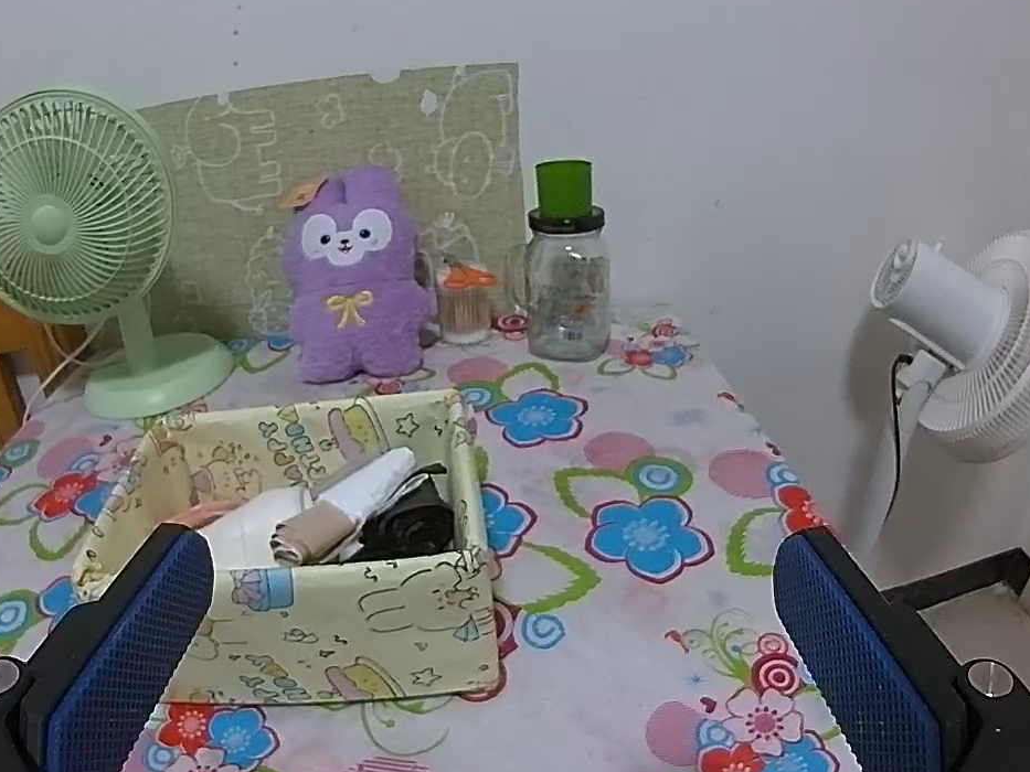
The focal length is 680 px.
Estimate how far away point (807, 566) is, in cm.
9.3
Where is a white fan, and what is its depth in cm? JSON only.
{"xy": [1002, 325], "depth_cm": 60.1}
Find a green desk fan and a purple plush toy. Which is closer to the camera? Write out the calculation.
Green desk fan: at (64, 186), depth ≈ 47.3 cm
Purple plush toy: at (359, 311), depth ≈ 62.6 cm
Comparison: 47.3 < 62.6
Closer: green desk fan
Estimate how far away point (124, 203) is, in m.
0.499
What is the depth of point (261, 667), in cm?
28.0
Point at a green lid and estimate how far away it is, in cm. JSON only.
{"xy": [566, 181], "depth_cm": 59.3}
